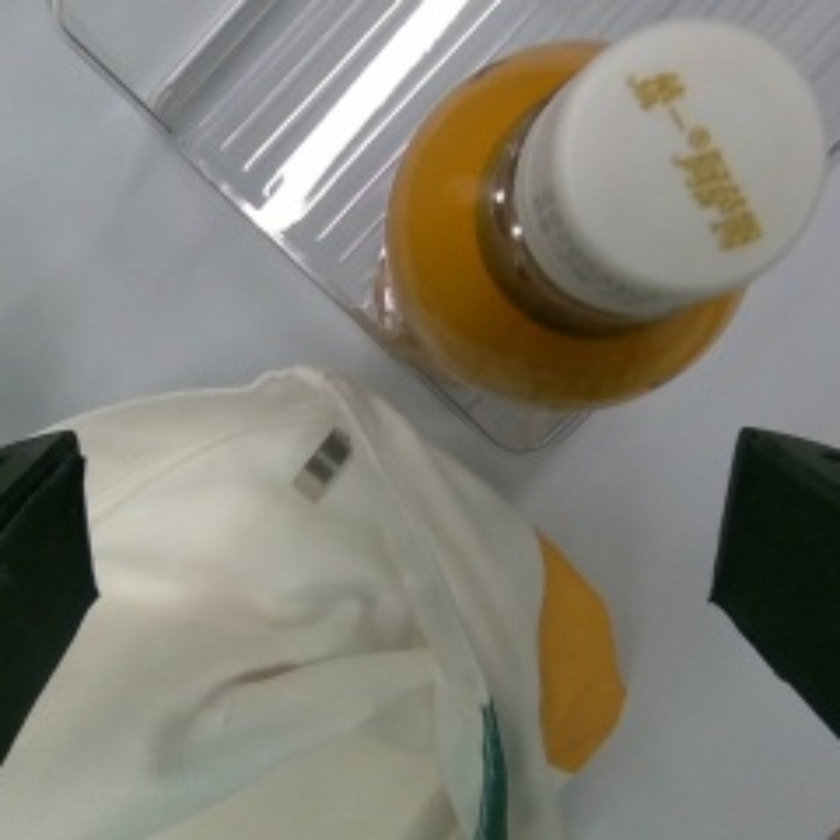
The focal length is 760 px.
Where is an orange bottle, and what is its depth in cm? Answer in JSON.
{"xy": [610, 180], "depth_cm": 7.9}
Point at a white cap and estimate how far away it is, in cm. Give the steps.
Location: (670, 155)
Edges: (577, 76), (765, 265)
Apparent span = sqrt((765 - 577)**2 + (265 - 76)**2) = 267 px
Physical span ~ 2.8 cm
Distance from the camera = focal length * physical span / apparent span = 760 * 2.8 / 267 = 8.0 cm
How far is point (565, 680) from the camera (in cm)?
19.5
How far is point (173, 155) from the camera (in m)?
0.247
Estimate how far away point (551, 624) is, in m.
0.191
